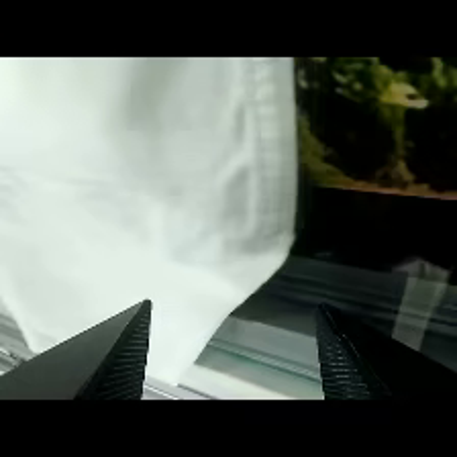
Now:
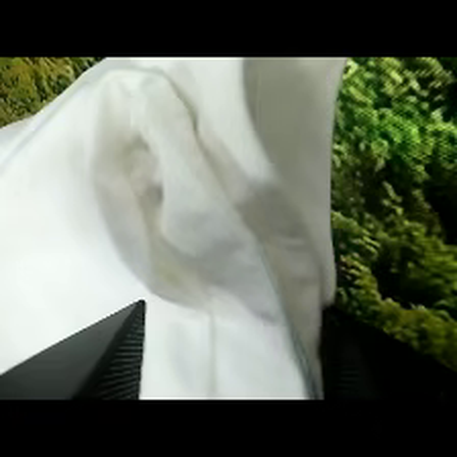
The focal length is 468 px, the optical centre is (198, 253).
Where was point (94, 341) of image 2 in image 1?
on the gripper
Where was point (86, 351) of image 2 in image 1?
on the gripper
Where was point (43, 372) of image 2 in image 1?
on the gripper
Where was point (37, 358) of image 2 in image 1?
on the gripper
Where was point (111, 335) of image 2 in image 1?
on the gripper
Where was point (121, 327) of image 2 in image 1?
on the gripper
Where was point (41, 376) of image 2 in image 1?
on the gripper
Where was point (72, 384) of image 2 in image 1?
on the gripper
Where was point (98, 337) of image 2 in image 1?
on the gripper
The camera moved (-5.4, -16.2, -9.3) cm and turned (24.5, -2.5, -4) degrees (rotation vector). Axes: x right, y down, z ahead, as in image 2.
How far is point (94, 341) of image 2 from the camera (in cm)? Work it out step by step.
Match in image 1: it moves with the camera, so can't triangulate
Depth by eye ≈ 13.7 cm
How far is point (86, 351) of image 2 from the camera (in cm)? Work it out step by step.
Match in image 1: it moves with the camera, so can't triangulate
Depth by eye ≈ 13.1 cm
